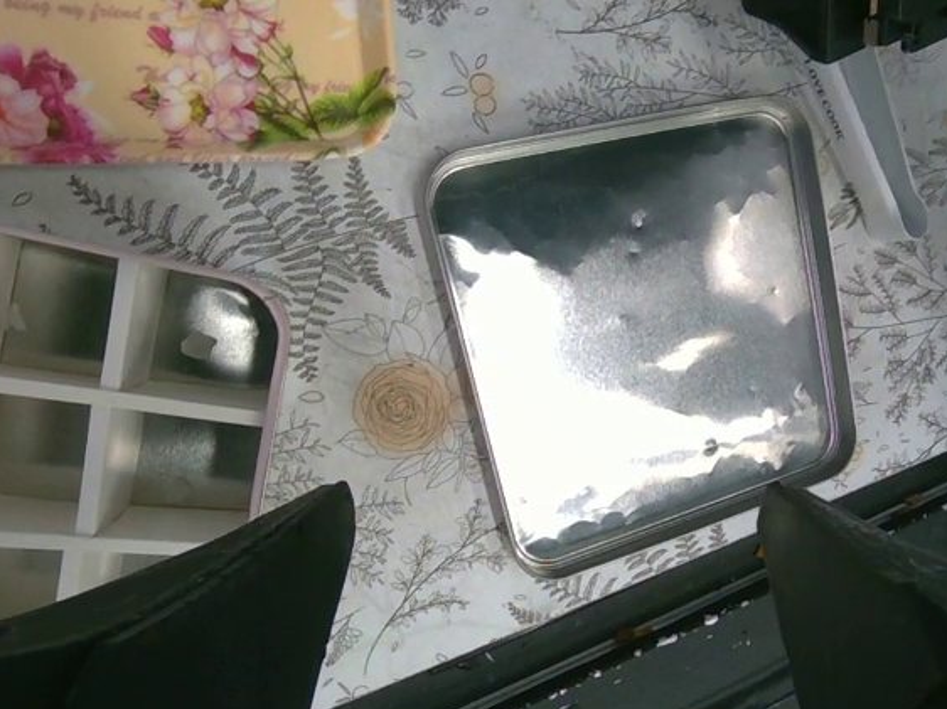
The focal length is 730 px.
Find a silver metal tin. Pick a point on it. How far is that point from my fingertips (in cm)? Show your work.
Where the fingertips would meet: pixel (557, 503), depth ≈ 14.9 cm
Silver metal tin: pixel (625, 236), depth ≈ 32.2 cm
Ahead = object depth - fingertip depth = 32.2 - 14.9 = 17.3 cm
Right of the fingertips ≈ 2.8 cm
Down from the fingertips ≈ -9.7 cm
Straight-line distance = √(ahead² + right² + down²) = √(17.3² + 2.8² + (-9.7)²) = 20.0 cm
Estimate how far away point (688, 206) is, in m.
0.330
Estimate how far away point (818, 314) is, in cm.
36.1
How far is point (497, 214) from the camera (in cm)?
30.2
